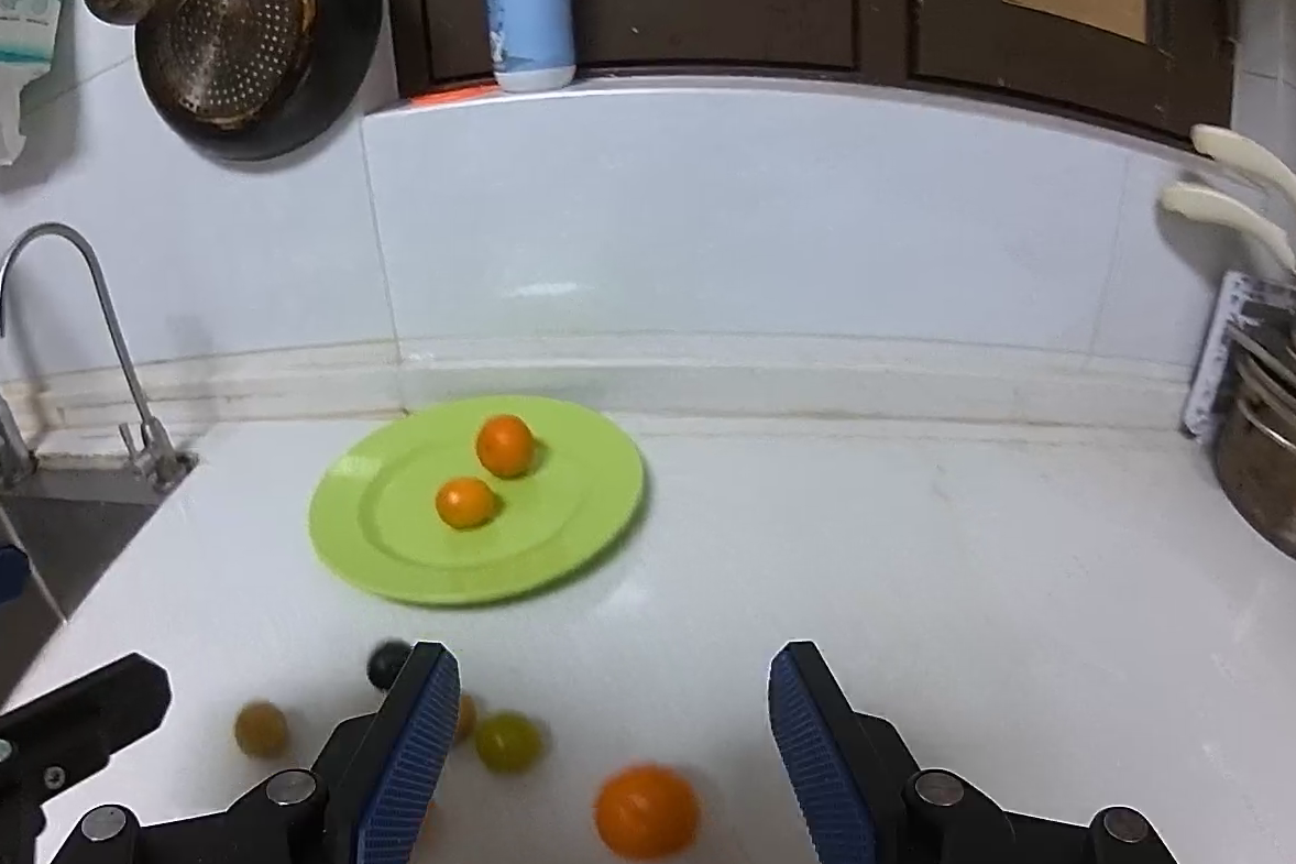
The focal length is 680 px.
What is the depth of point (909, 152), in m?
0.401
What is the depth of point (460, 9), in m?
0.425
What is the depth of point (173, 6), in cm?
32.0
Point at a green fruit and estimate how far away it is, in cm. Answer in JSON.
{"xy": [508, 742], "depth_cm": 26.7}
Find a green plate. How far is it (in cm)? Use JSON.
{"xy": [381, 533], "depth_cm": 40.8}
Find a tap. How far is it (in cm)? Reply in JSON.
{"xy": [154, 458], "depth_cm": 48.3}
